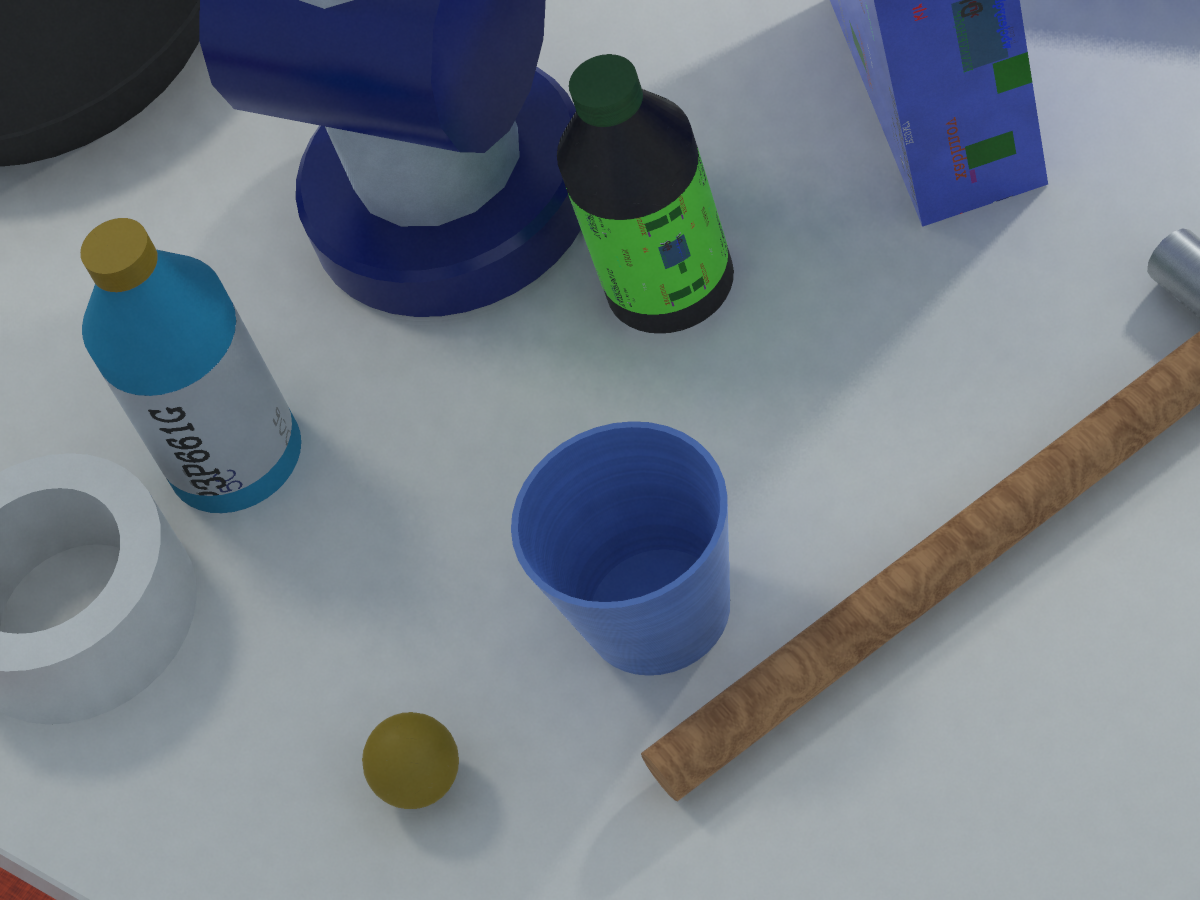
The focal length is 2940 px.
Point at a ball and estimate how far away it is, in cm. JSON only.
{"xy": [410, 760], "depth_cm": 121.5}
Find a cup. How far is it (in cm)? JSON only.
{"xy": [630, 543], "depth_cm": 128.3}
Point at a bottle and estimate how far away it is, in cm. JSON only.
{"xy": [186, 371], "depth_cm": 127.3}
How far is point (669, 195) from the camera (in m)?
1.286
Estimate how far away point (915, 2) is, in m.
1.242
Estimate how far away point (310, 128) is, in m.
1.482
